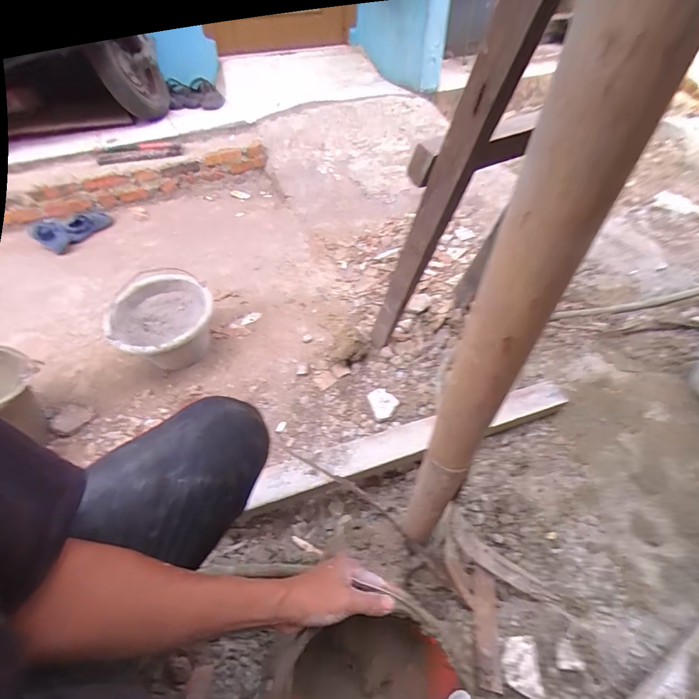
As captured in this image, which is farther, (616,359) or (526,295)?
(616,359)

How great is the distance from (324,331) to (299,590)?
0.81 m

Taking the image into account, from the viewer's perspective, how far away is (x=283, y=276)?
1.32m

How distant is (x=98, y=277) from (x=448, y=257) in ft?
3.88

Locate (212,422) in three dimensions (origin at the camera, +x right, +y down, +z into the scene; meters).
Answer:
(-0.155, 0.083, 0.445)

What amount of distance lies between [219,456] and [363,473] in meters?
0.41

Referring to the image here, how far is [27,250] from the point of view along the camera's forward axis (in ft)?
4.31

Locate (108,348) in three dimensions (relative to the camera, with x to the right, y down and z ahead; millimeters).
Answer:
(-682, -2, 1110)

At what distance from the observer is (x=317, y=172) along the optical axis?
5.319 feet

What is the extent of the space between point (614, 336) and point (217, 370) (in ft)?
3.54

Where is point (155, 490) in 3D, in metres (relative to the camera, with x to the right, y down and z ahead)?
(-0.200, 0.145, 0.403)

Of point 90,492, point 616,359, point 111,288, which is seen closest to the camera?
point 90,492

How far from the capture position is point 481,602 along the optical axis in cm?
64.4

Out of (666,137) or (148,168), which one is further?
(666,137)

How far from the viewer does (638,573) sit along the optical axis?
0.63 m

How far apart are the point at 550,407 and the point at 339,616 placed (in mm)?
635

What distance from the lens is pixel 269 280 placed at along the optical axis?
1.30 m

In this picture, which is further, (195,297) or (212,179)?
(212,179)

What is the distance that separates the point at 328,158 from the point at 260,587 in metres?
1.64

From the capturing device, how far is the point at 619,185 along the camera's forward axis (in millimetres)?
229

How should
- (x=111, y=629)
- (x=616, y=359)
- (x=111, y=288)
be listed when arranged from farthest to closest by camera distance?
(x=111, y=288)
(x=616, y=359)
(x=111, y=629)

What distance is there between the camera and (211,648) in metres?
0.61

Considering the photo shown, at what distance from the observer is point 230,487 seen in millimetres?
423
